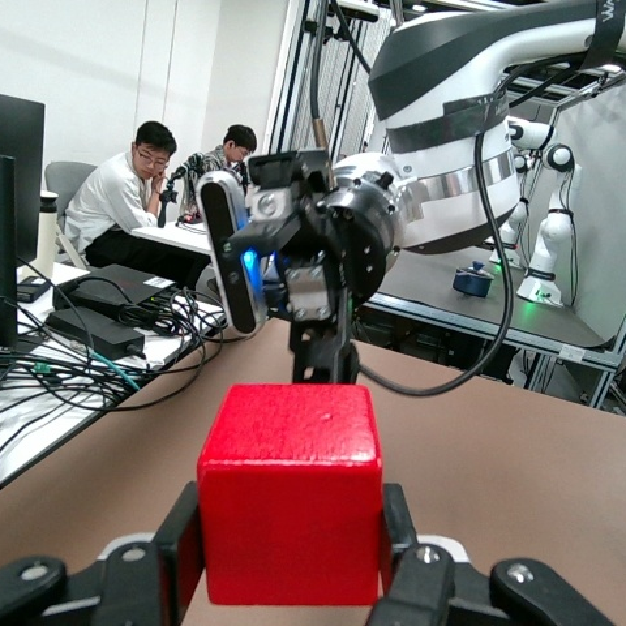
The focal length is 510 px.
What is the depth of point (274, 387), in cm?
17.2
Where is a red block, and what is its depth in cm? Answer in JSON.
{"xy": [290, 489], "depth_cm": 13.1}
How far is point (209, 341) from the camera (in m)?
1.142
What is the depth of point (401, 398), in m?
1.080
